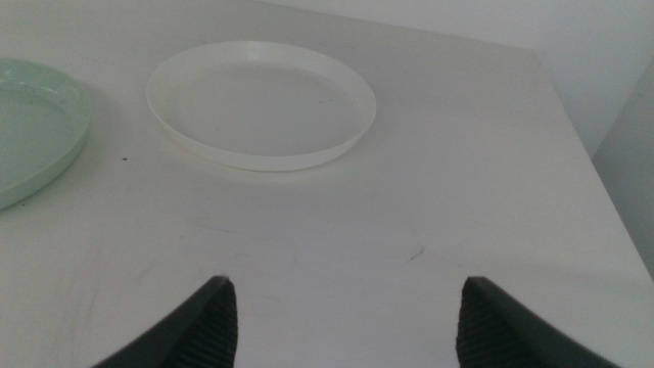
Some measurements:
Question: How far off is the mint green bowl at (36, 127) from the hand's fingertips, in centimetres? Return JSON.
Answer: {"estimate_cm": 32.3}

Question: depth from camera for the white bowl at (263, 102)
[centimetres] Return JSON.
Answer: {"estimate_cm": 40.7}

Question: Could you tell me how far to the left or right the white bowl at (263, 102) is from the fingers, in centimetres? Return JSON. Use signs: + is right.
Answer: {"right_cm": -6.4}

